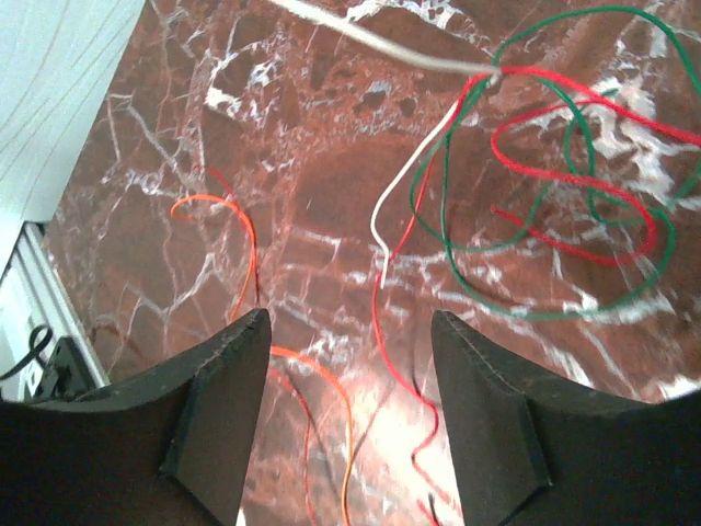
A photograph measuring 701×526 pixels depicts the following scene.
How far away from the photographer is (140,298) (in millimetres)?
400

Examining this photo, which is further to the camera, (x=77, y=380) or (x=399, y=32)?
(x=77, y=380)

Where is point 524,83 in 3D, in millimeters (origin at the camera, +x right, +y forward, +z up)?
(89, 223, 95)

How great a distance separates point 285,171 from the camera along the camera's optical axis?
31.3 cm

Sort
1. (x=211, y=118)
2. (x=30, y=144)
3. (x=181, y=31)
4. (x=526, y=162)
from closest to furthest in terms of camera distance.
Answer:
(x=526, y=162), (x=211, y=118), (x=181, y=31), (x=30, y=144)

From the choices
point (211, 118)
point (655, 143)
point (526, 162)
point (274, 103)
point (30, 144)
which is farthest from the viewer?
point (30, 144)

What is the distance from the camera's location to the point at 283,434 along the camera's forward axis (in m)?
0.287

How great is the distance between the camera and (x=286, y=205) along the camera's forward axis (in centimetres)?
30.8

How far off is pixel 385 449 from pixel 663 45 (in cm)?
24.3

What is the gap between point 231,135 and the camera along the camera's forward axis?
0.351 m

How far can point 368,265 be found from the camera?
26.4 cm

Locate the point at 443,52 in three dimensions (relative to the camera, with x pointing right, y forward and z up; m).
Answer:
(0.053, 0.252, 0.126)

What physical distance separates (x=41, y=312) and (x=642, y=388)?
601 millimetres

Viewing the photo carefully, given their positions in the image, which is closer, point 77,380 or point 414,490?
point 414,490

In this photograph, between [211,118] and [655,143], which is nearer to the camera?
[655,143]

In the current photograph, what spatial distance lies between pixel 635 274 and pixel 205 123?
1.112ft

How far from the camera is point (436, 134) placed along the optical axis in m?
0.248

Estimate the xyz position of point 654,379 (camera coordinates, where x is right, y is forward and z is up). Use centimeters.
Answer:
(12.7, 17.9, -4.8)

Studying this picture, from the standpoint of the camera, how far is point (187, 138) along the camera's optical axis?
0.385 m

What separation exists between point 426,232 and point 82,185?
0.439 m

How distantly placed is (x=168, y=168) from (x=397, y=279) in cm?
26.5

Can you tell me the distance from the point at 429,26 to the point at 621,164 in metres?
0.140

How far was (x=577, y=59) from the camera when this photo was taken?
0.210 metres
